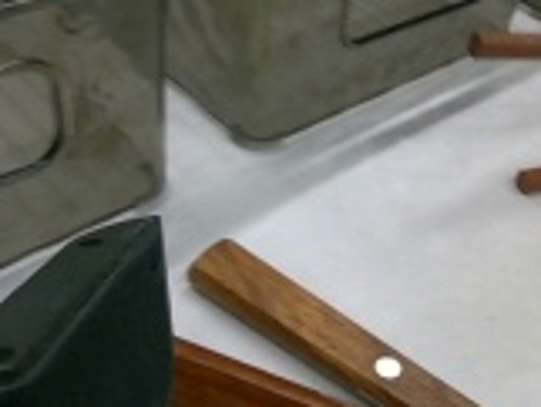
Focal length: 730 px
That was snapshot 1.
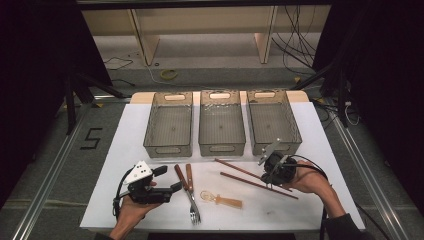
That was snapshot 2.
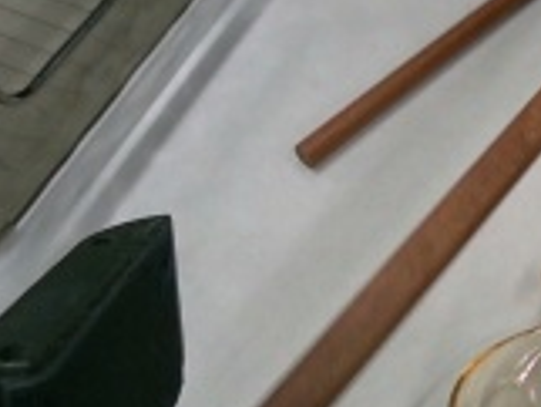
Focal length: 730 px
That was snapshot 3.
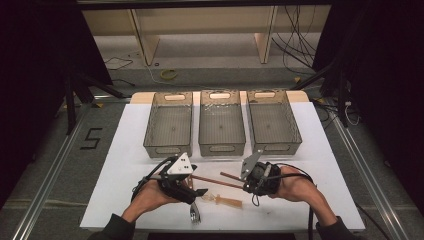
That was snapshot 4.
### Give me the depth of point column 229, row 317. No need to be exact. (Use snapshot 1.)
8 inches.

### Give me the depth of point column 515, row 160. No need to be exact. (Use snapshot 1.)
10 inches.

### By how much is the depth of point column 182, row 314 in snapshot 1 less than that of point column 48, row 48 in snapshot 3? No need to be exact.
2 inches.

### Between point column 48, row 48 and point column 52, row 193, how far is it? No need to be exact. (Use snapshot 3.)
2 inches.

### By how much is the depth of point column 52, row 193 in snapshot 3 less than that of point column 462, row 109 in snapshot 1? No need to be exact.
2 inches.

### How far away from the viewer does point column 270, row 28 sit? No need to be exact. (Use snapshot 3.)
10 inches.

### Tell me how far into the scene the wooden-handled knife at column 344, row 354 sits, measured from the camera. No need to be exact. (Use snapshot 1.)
7 inches.

